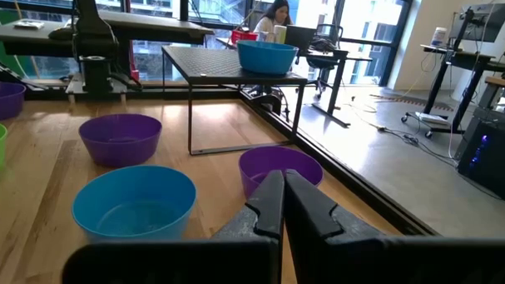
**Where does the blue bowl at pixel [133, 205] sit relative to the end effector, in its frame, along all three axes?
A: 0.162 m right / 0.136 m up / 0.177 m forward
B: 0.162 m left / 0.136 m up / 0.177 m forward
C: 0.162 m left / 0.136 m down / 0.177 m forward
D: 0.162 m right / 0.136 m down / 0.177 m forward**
C

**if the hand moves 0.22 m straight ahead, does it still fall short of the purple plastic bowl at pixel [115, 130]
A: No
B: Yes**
B

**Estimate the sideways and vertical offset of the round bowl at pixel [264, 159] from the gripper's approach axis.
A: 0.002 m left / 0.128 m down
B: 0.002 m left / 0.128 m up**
A

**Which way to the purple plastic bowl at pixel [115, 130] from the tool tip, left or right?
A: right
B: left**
B

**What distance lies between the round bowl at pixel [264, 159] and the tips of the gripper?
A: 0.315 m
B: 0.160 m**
A

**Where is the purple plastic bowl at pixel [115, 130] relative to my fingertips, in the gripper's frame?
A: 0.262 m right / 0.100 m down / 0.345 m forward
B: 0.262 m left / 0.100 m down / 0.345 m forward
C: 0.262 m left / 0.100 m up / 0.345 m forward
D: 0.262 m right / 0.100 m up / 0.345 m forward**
B

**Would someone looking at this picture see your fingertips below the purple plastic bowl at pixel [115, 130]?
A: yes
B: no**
A

